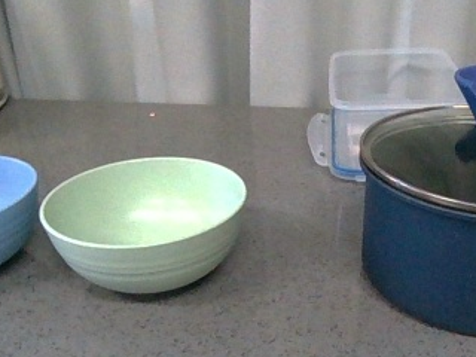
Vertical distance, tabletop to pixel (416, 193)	3.4 inches
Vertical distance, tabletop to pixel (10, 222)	1.8 inches
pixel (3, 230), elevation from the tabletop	1.7 inches
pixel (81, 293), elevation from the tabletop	0.0 inches
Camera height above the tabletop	8.8 inches
